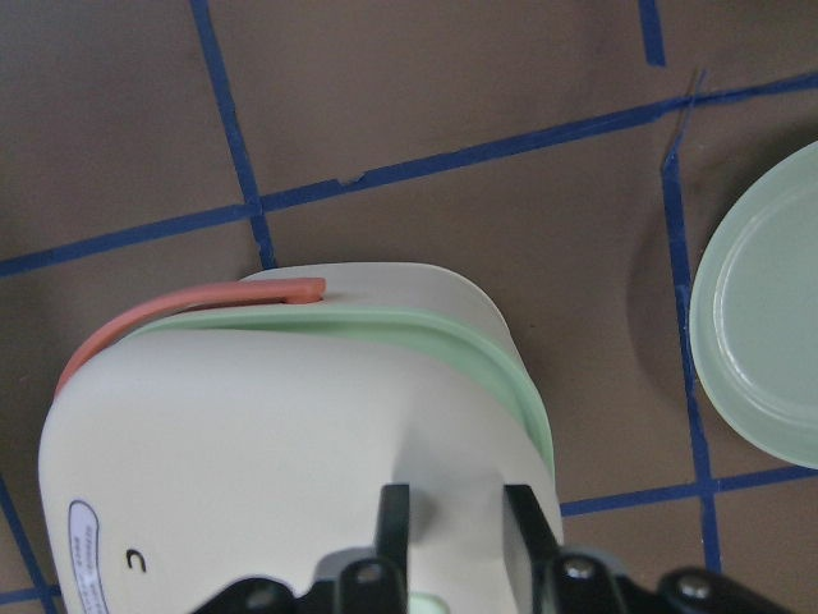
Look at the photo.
Operator: How far to the left or right of where the gripper is pointing is the orange handle in inches? Round it. Write numbers in words.
Robot: Two inches to the left
Operator: From the end effector's own viewpoint, up or down to point at the orange handle?
Robot: Up
Operator: Depth reading at the orange handle in inches? Round it. Write numbers in words.
Robot: Nine inches
